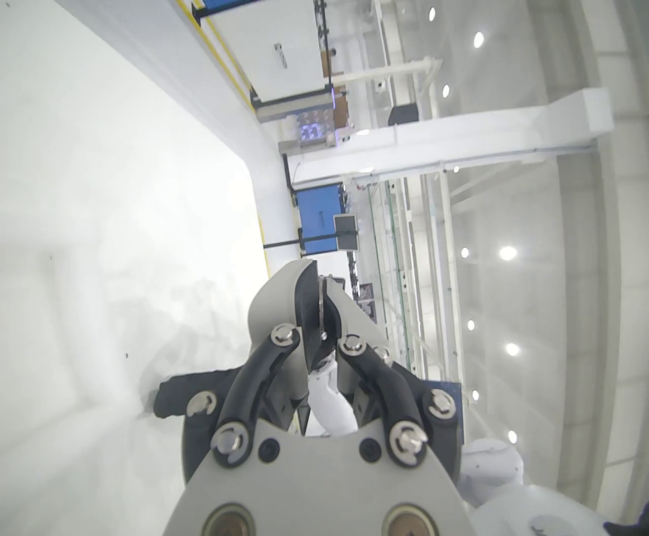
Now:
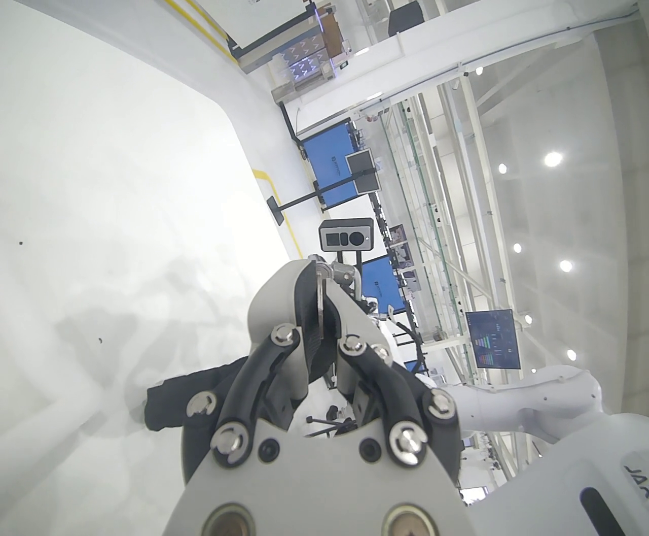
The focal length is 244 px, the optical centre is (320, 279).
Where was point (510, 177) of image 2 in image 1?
[471, 262]
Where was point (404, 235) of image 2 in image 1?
[372, 293]
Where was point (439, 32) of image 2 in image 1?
[429, 132]
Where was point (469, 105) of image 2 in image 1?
[443, 195]
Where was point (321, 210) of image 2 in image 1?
[300, 255]
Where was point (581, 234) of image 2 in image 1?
[527, 323]
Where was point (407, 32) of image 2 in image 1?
[403, 126]
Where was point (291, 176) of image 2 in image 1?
[279, 219]
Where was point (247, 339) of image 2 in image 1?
[231, 361]
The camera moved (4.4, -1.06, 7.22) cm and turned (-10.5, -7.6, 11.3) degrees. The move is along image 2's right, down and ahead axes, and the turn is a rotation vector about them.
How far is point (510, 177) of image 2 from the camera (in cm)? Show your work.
In image 1: (471, 262)
Lens distortion: too large to triangulate
Depth ≈ 427.8 cm
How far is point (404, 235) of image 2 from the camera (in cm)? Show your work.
In image 1: (372, 293)
Lens distortion: small
Without the rotation = (372, 293) rotated by (10.5, 7.6, -11.3) degrees = (405, 234)
Parallax in x = 405 - 404 = 1 px, too small to triangulate
Depth ≈ 577.5 cm
